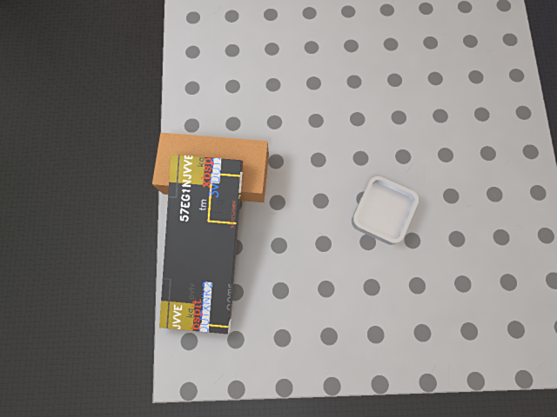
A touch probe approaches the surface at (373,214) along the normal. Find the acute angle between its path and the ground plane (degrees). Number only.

90

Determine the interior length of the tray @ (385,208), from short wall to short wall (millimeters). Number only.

63

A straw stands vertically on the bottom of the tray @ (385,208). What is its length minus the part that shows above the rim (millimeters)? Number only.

13

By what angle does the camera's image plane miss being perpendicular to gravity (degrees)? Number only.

13

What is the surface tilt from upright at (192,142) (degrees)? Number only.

90

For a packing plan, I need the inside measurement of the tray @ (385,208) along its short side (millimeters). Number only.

56

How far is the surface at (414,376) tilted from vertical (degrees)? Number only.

90

